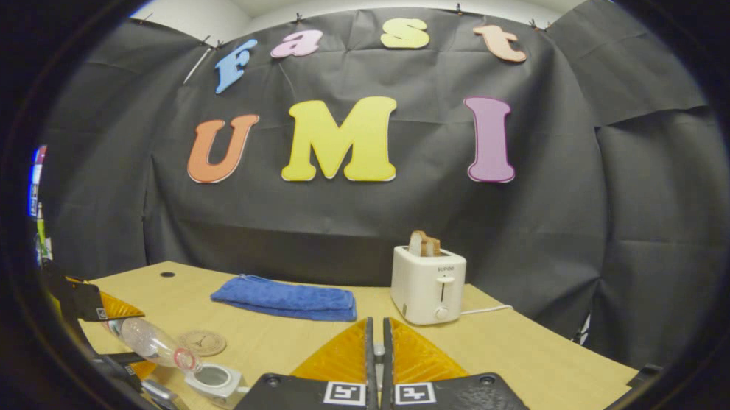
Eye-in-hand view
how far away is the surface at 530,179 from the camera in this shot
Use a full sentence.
Seen from the camera, the surface at 530,179 lies at a depth of 25.1 inches.
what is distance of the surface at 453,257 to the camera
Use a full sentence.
The camera is separated from the surface at 453,257 by 19.7 inches.
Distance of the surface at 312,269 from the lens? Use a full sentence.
From the lens, the surface at 312,269 is about 30.4 inches away.
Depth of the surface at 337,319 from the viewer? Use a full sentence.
Relative to the camera, the surface at 337,319 sits at a depth of 19.1 inches.
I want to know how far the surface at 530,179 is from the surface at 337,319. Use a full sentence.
A string stretched from the surface at 530,179 to the surface at 337,319 would measure 28.2 inches.
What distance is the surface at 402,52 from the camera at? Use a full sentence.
The camera is separated from the surface at 402,52 by 29.4 inches.
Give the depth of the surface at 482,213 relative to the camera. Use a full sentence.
The z-distance from the camera to the surface at 482,213 is 27.1 inches.
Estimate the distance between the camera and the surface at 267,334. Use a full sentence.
From where the picture was taken, the surface at 267,334 is about 15.1 inches away.
